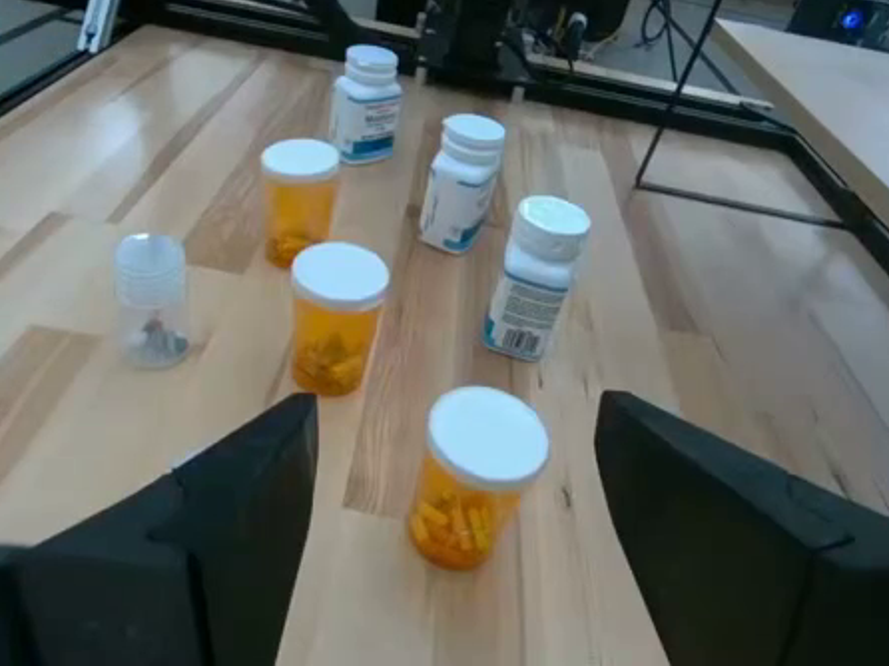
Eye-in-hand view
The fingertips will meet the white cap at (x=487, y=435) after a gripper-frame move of 2.0 centimeters right, 6.9 centimeters down and 11.0 centimeters forward.
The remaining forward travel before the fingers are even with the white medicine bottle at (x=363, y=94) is 41.9 centimeters.
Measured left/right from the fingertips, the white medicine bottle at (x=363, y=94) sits 4.1 centimeters left.
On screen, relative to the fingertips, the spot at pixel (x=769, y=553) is lower.
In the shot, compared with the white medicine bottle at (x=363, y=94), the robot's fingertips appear lower.
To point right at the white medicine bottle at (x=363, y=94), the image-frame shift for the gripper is up.
